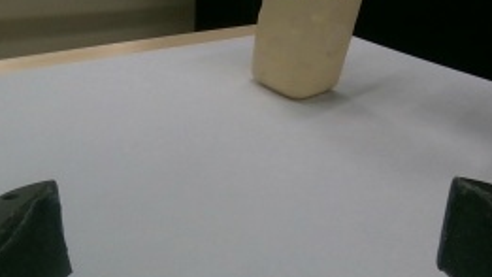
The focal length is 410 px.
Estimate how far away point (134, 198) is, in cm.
27.5
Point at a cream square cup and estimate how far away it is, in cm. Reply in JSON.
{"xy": [306, 19], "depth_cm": 38.9}
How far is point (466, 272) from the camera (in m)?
0.085
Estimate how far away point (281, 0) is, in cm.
39.8
